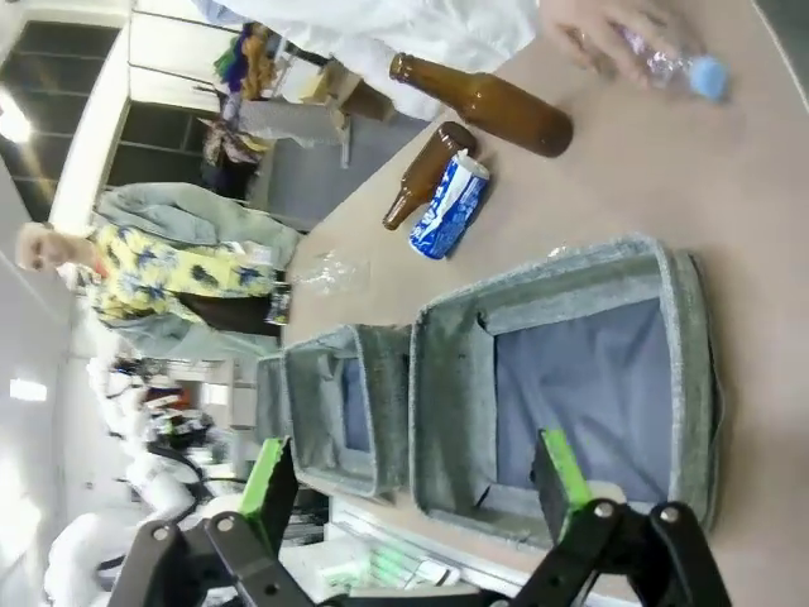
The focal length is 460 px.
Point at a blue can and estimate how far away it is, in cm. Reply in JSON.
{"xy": [449, 206], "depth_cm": 52.4}
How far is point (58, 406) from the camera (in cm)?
403.0
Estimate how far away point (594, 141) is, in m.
0.391
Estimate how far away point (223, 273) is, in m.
1.193
